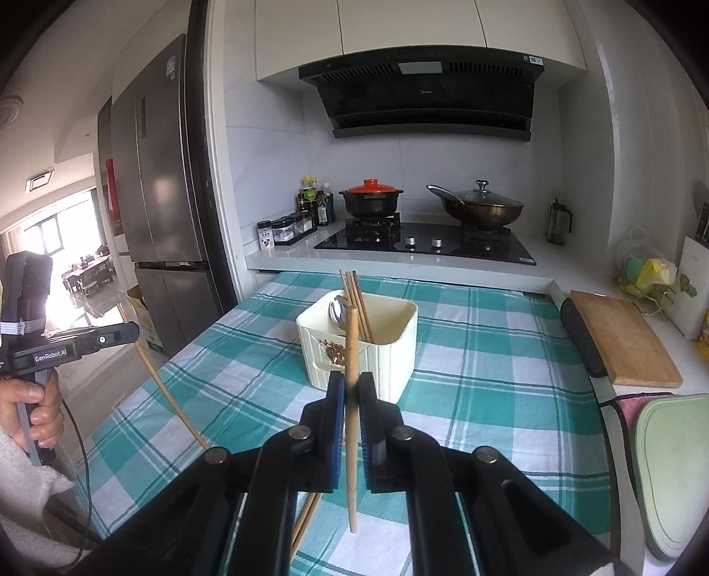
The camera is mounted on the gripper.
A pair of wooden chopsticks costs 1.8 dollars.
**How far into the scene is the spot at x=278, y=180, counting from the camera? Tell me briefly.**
That's 106.4 centimetres.

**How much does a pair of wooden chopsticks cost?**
A pair of wooden chopsticks costs 1.8 dollars.

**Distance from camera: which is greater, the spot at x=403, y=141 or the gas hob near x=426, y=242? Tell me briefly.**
The spot at x=403, y=141, it's more distant.

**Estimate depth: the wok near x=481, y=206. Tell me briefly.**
It's roughly 75.1 centimetres from the lens.

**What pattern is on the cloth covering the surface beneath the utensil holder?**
Plaid checks

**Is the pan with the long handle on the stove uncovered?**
No, it has a lid on it.

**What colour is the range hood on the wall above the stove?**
Black

